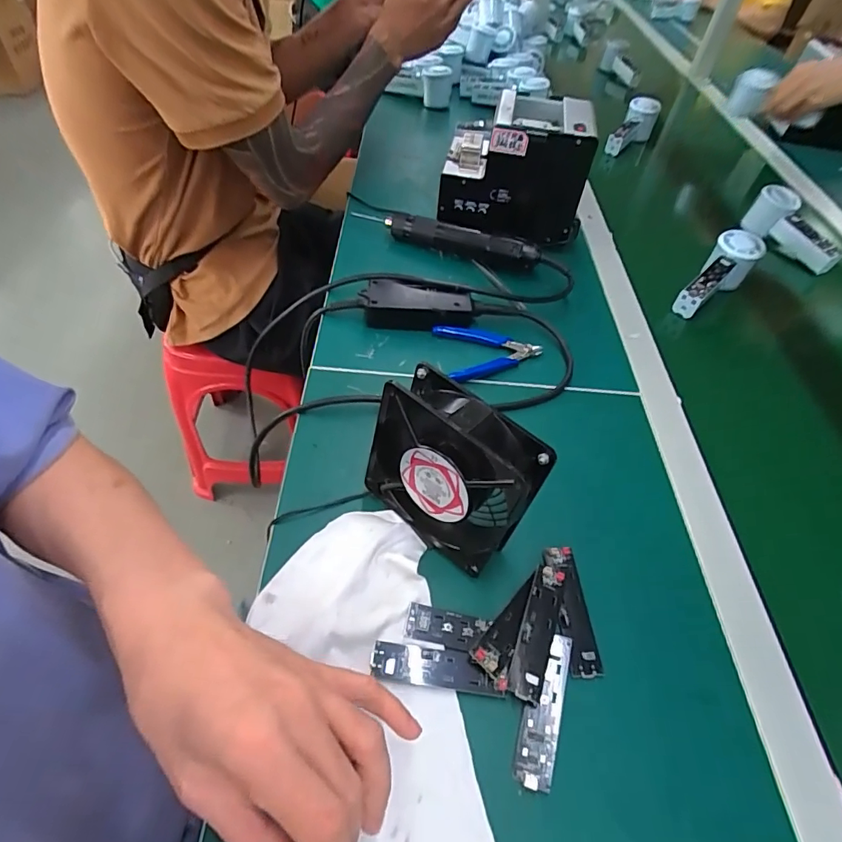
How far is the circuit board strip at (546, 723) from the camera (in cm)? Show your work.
Opposite edges: (555, 634), (531, 791)
Actual size ≈ 10.4 cm
Size in pixels = sqrt((555 - 531)^2 + (791 - 634)^2) = 159 px
Focal length ≈ 480 px
Depth = focal length * actual size / size in pixels = 480 * 10.4 / 159 = 31.4 cm
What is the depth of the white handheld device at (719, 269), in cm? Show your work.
Opposite edges: (751, 233), (680, 318)
Actual size ≈ 14.5 cm
Size in pixels = sqrt((751 - 680)^2 + (318 - 233)^2) = 111 px
Depth = focal length * actual size / size in pixels = 480 * 14.5 / 111 = 62.7 cm
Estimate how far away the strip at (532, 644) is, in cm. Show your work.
Opposite edges: (552, 568), (520, 700)
Actual size ≈ 9.6 cm
Size in pixels = sqrt((552 - 520)^2 + (700 - 568)^2) = 136 px
Depth = focal length * actual size / size in pixels = 480 * 9.6 / 136 = 33.9 cm
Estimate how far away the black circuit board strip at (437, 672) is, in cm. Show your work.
Opposite edges: (370, 673), (504, 692)
Actual size ≈ 9.0 cm
Size in pixels = sqrt((504 - 370)^2 + (692 - 673)^2) = 135 px
Depth = focal length * actual size / size in pixels = 480 * 9.0 / 135 = 32.0 cm
